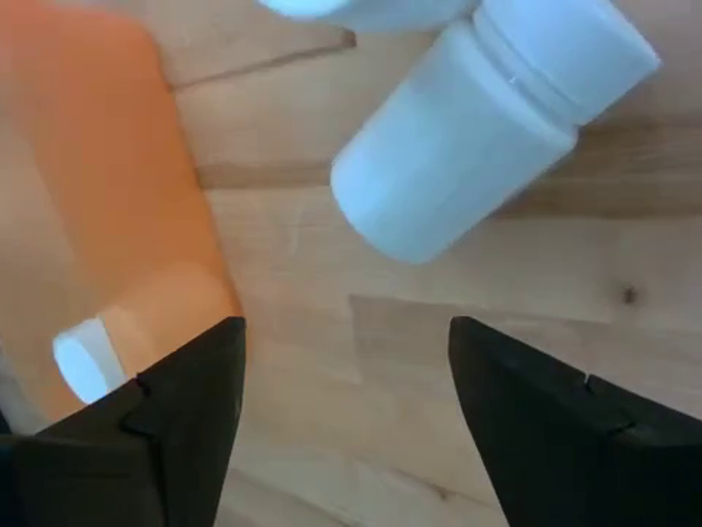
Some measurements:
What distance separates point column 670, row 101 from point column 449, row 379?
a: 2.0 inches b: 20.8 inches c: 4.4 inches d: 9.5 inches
c

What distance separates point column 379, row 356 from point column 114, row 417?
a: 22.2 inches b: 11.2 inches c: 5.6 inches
c

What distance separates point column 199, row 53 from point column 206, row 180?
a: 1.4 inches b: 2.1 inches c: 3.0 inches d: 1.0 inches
b

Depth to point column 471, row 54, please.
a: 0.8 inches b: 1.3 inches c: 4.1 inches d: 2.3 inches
c

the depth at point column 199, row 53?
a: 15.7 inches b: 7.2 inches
b

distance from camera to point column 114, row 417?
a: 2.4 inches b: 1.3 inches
a

